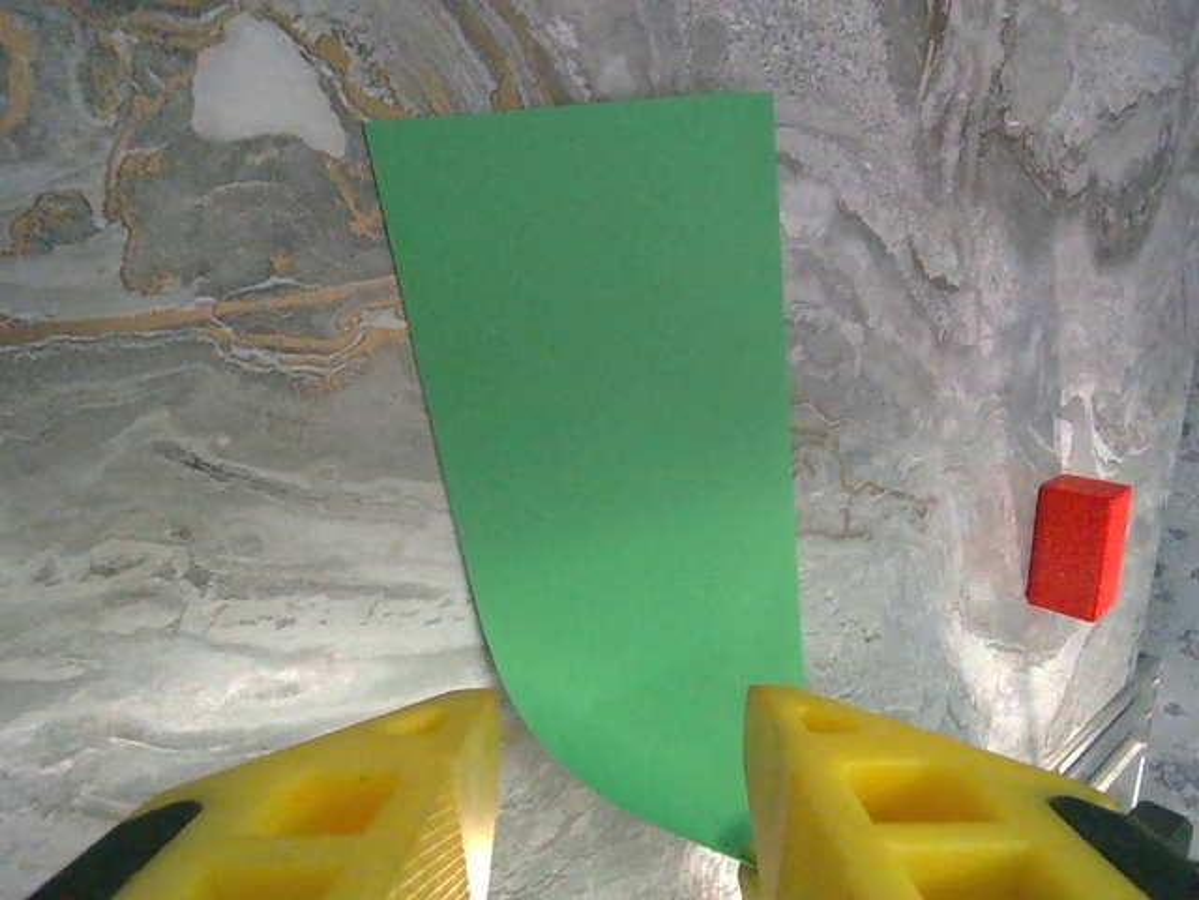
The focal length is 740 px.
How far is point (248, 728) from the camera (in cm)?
12.1
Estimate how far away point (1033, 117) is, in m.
0.27
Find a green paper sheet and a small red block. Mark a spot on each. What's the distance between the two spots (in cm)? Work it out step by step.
Green paper sheet: pixel (589, 263), depth ≈ 14.8 cm
Small red block: pixel (1080, 529), depth ≈ 33.0 cm
Offset across the image ≈ 22.9 cm
Depth offset = 33.0 - 14.8 = 18.2 cm
Total distance = √(offset across the image² + depth offset²) = √(22.9² + 18.2²) = 29.3 cm
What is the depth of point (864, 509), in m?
0.24
